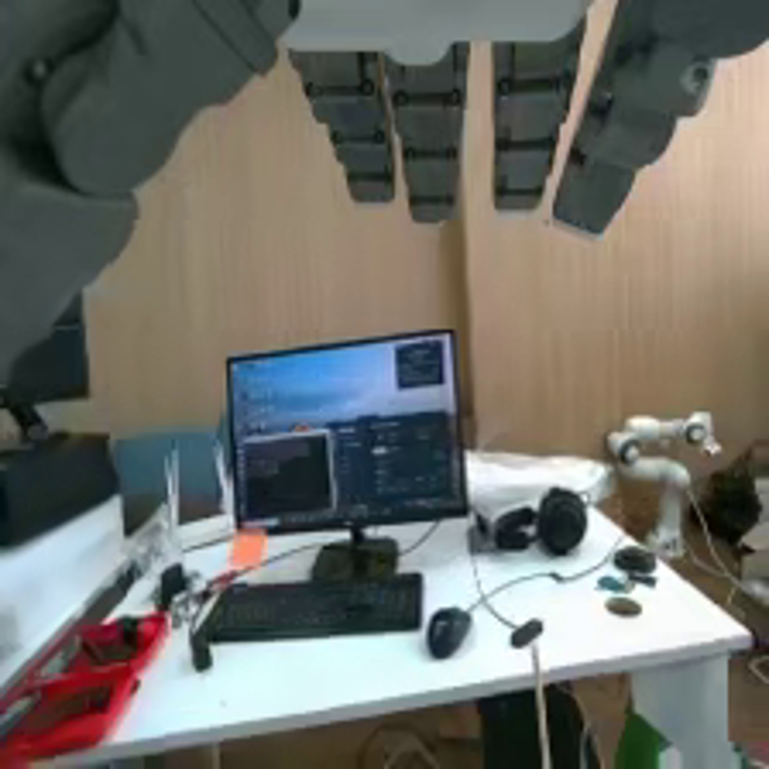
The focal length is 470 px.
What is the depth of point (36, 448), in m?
1.12
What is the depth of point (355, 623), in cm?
87.5
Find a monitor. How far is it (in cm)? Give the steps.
Location: (348, 430)
Endpoints: (232, 440), (458, 424)
Span in the image = sqrt((458 - 232)**2 + (440 - 424)**2) = 227 px
Real span ~ 53.1 cm
Distance = focal length * real span / span in the image = 470 * 53.1 / 227 = 109.9 cm
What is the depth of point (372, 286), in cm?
267.8
